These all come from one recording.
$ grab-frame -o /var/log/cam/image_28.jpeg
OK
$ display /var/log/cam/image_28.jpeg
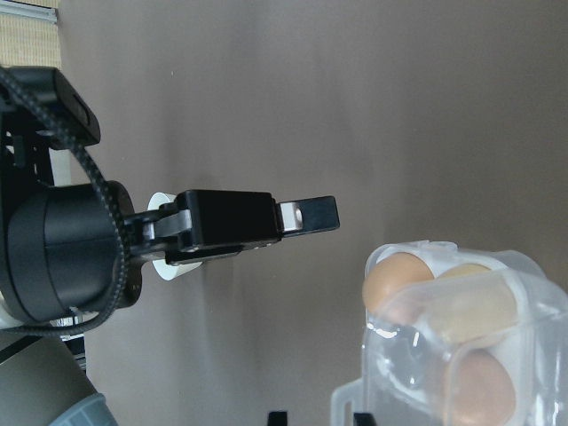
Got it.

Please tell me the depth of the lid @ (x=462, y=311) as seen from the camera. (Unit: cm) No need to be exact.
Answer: 20 cm
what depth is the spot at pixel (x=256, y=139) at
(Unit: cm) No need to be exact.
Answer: 43 cm
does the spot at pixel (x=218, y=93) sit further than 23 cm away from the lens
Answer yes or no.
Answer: yes
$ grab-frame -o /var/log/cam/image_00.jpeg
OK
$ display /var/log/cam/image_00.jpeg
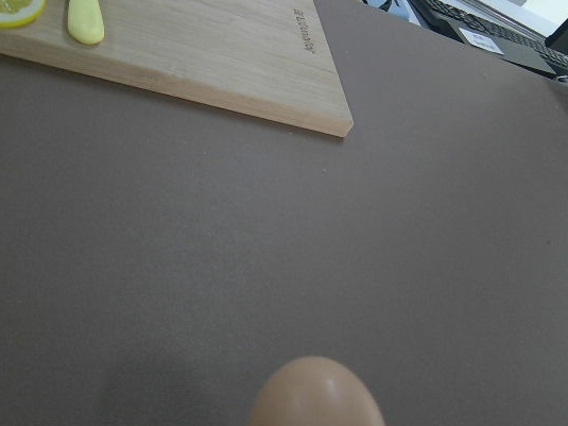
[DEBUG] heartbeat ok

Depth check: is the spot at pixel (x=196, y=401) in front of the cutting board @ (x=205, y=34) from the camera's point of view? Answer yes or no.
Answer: yes
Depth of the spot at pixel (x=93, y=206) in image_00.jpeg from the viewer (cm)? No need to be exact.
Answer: 26 cm
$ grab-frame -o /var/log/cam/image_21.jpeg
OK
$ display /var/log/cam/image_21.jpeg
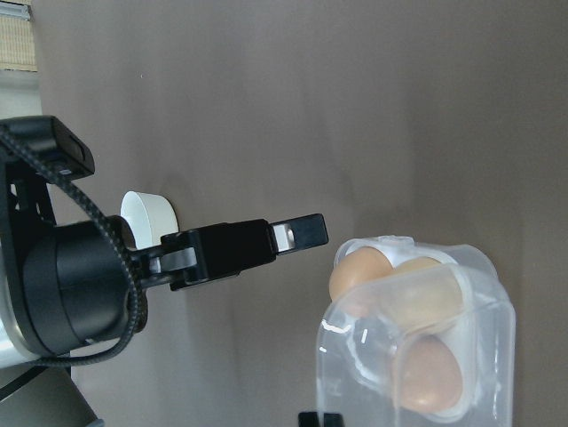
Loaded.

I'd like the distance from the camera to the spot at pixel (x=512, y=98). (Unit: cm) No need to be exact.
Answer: 23 cm
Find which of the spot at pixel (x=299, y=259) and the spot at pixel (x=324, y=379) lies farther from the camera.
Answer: the spot at pixel (x=299, y=259)
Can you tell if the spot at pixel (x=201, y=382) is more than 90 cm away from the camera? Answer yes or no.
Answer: no
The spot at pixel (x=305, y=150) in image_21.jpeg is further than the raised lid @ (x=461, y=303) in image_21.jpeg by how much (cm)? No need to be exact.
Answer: 15 cm
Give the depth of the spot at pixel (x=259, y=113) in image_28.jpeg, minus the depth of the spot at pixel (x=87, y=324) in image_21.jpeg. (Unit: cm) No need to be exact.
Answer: 21 cm
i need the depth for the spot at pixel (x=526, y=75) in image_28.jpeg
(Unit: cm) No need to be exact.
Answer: 22 cm
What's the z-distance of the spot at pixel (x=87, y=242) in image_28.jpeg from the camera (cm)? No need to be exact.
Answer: 20 cm
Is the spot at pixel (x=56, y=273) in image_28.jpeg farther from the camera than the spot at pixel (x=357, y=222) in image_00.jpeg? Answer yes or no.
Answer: no
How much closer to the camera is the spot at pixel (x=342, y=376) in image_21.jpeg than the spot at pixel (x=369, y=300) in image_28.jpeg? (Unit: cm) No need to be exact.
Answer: 5 cm
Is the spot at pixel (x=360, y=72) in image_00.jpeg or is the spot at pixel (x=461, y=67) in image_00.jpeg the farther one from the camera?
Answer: the spot at pixel (x=461, y=67) in image_00.jpeg
